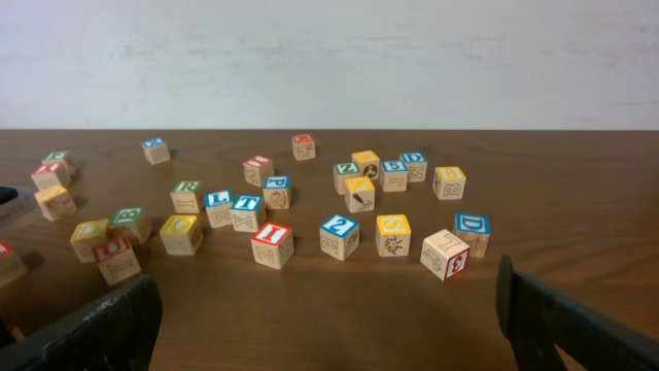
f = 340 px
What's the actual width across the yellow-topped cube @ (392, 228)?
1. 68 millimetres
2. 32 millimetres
2.
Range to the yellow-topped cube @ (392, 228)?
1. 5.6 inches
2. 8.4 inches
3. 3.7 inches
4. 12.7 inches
4.
